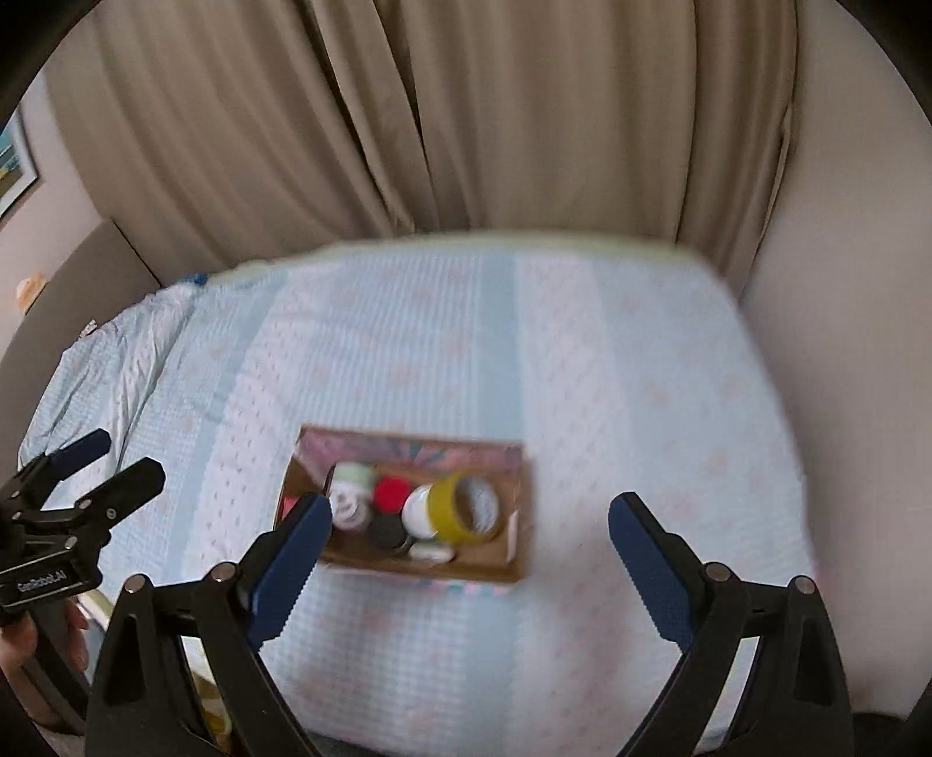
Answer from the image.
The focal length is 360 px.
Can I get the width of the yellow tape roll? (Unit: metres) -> around 0.084 m
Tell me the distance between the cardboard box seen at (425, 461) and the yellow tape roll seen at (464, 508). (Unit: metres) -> around 0.093 m
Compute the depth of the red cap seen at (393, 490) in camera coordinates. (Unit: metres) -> around 0.454 m
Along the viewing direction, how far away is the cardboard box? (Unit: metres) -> around 0.470 m
